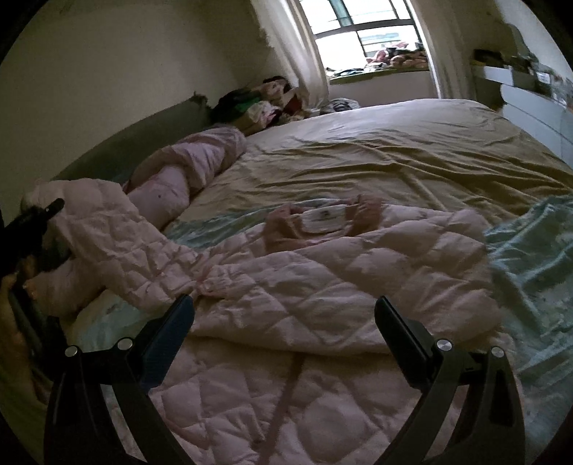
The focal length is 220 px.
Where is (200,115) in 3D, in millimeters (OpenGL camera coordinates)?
(-787, 1071, -1725)

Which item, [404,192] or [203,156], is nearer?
[404,192]

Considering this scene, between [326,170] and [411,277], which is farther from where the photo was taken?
[326,170]

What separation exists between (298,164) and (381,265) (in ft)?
2.047

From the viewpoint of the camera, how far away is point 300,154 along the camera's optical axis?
88.9 cm

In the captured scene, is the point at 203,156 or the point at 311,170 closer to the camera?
the point at 311,170

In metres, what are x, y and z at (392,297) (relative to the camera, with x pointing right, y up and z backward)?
(0.125, -0.075, -0.232)

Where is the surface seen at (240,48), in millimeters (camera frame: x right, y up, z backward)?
(-579, 2344, -2055)

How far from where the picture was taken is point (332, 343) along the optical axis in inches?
8.58

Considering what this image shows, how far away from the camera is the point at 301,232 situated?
0.433 m

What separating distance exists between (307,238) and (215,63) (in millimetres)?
2801

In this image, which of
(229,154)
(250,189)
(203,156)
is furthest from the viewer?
(229,154)

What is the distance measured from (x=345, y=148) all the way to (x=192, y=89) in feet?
6.635

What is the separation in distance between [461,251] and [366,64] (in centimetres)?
283.0

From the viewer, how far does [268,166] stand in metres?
0.917

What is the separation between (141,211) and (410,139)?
1019mm

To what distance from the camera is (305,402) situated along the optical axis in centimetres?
18.6

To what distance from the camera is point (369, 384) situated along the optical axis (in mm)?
177

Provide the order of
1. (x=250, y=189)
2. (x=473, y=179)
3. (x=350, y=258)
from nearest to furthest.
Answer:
1. (x=350, y=258)
2. (x=473, y=179)
3. (x=250, y=189)

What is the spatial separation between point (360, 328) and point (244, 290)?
16.8 cm

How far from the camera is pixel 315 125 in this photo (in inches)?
48.92

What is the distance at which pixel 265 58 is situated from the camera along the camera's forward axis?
6.774ft

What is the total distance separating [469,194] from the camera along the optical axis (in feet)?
1.151
